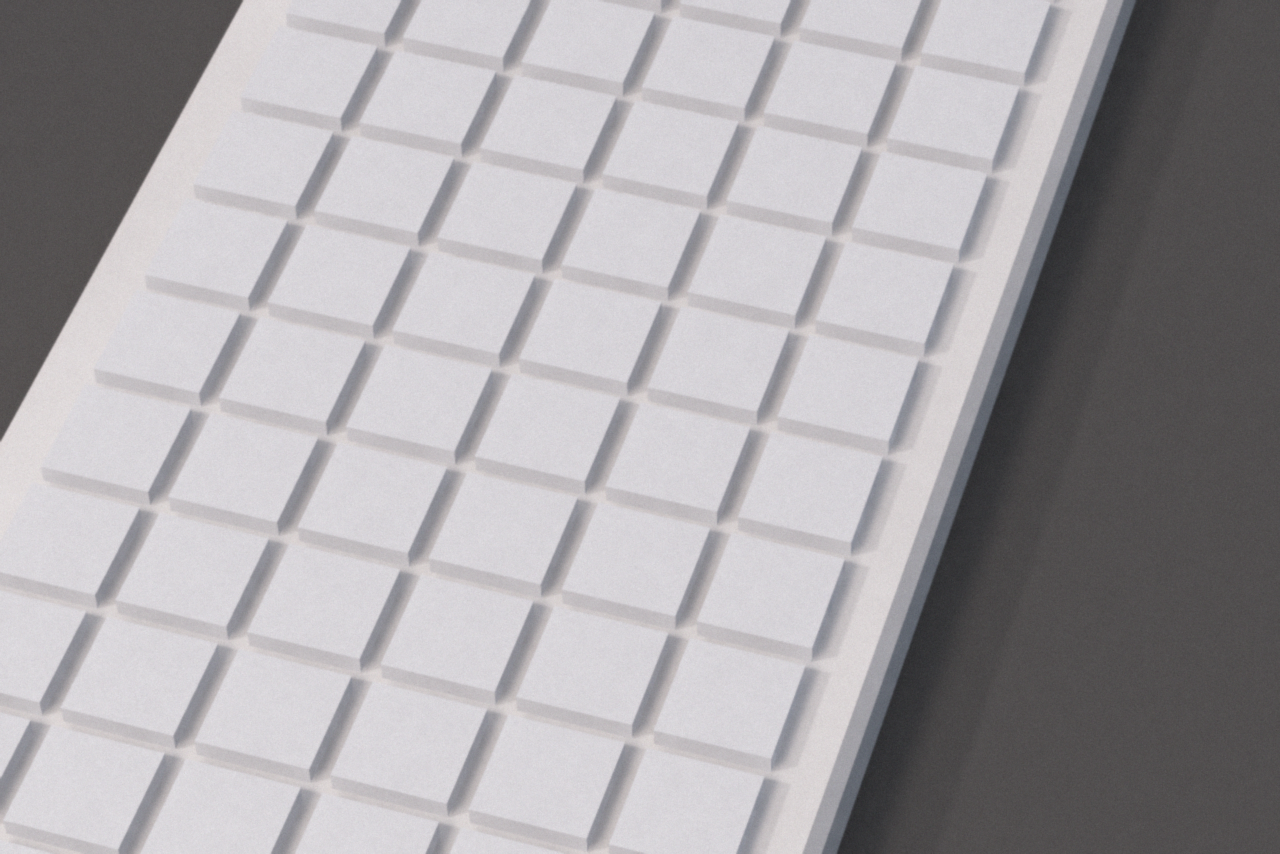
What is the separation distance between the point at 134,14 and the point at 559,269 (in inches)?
3.90

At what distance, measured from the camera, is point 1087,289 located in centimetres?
62.5

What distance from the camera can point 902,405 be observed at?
589 mm

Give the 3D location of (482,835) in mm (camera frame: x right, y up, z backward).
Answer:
(-20, -52, -542)

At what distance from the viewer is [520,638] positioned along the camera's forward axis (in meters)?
0.564

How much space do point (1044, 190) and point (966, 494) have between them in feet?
0.166

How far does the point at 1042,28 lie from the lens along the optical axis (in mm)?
639

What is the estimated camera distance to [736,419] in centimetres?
59.1

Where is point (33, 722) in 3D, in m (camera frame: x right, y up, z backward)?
(-0.080, -0.039, -0.559)

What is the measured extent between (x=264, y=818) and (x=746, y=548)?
0.251 feet

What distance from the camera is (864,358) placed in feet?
1.950

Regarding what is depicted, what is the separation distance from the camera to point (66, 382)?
0.599 meters

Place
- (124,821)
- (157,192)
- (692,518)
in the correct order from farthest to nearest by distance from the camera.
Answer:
1. (157,192)
2. (692,518)
3. (124,821)

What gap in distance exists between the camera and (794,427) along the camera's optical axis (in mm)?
588

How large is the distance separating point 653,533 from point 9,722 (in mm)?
90

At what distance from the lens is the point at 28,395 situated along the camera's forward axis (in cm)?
59.9

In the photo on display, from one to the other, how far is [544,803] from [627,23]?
0.479 ft

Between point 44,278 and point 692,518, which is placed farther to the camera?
point 44,278

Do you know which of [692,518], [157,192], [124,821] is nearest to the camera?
[124,821]

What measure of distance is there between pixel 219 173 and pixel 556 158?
0.050 meters

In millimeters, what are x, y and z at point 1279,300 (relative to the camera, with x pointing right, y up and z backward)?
(94, 19, -623)
